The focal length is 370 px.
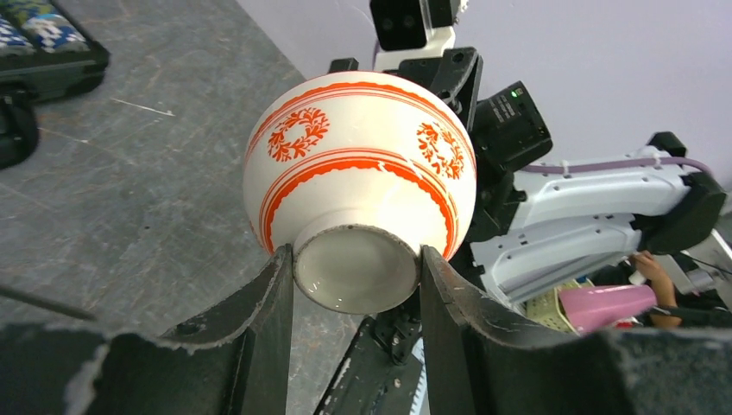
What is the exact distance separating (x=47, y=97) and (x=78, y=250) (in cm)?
15.8

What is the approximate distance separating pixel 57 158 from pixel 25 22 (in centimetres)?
12.3

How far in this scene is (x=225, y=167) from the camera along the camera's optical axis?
491 millimetres

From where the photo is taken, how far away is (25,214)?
0.31m

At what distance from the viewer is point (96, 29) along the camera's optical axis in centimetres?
46.3

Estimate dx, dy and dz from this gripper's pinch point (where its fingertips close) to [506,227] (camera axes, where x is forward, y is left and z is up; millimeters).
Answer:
(238, -141, -1)

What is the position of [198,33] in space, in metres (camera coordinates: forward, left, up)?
(0.602, 0.281, 0.285)

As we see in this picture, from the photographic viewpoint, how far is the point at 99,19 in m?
0.48

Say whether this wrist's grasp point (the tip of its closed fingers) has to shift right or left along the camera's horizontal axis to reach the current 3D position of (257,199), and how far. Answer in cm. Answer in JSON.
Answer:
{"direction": "left", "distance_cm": 4.4}

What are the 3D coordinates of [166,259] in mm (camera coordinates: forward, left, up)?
(373, 207, -51)

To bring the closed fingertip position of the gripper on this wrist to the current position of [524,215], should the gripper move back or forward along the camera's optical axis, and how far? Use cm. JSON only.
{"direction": "forward", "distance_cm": 23.0}

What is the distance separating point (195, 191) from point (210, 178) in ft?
0.10

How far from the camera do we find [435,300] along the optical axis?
0.316ft

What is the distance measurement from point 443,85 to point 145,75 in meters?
0.43

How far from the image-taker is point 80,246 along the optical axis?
328 millimetres

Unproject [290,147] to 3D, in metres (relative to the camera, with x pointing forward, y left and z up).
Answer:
(0.139, 0.030, 0.023)

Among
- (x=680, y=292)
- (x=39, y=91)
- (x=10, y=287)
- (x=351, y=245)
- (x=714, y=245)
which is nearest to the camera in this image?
(x=351, y=245)

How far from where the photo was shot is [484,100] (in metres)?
0.31

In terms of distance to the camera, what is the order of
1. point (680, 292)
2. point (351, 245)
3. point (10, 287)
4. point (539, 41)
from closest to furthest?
point (351, 245), point (10, 287), point (539, 41), point (680, 292)

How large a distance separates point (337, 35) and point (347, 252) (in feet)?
2.34

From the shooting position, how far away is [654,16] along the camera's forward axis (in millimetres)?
575

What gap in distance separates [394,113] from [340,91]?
0.074 feet

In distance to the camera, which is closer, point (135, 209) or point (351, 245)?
point (351, 245)

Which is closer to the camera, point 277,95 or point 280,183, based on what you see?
point 280,183

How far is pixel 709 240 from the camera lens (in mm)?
784

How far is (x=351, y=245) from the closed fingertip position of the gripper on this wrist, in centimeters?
2.1

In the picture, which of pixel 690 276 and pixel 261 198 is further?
pixel 690 276
